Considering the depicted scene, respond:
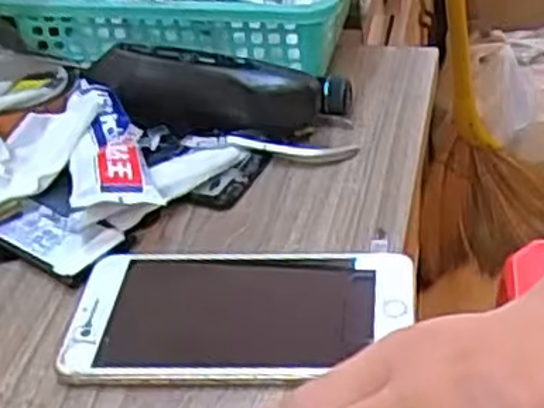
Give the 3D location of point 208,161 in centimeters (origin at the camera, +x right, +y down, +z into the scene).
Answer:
(-3.5, -2.4, 50.6)

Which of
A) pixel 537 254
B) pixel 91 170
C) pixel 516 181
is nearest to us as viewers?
pixel 91 170

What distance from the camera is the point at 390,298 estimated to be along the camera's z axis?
0.408 metres

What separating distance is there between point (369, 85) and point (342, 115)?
4.5 centimetres

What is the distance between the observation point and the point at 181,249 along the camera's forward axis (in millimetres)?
457

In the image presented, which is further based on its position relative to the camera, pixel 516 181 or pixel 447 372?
pixel 516 181

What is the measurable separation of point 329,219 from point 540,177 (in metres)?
1.196

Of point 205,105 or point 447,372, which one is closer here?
point 447,372

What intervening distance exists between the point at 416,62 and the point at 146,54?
7.12 inches

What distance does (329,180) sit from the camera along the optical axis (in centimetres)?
50.0

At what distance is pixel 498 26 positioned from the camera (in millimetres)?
1642

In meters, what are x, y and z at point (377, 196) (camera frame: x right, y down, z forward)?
(0.058, -0.004, 0.480)

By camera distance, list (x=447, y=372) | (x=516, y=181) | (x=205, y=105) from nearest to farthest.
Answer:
(x=447, y=372)
(x=205, y=105)
(x=516, y=181)

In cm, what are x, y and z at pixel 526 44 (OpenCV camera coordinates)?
(47.1, -29.5, 159.7)

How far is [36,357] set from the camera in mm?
417

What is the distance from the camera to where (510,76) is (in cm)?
156.6

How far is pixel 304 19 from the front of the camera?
1.700 feet

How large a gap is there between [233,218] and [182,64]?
0.100 meters

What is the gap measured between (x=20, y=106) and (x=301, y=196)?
0.171 meters

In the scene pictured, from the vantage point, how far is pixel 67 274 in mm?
452

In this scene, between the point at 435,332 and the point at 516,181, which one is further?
the point at 516,181

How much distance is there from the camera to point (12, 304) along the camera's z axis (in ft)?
1.474
